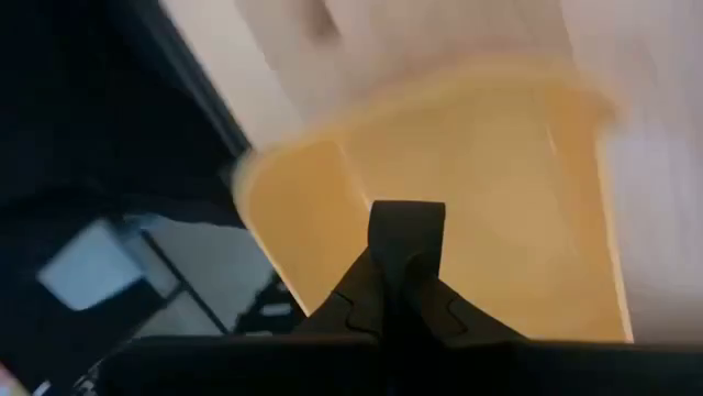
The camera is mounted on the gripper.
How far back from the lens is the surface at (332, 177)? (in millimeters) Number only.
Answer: 212
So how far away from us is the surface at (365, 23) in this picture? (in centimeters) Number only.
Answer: 17.5
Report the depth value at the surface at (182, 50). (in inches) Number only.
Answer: 8.6
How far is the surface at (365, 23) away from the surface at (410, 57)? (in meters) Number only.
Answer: 0.028
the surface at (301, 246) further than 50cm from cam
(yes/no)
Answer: no
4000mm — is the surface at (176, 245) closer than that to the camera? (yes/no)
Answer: yes
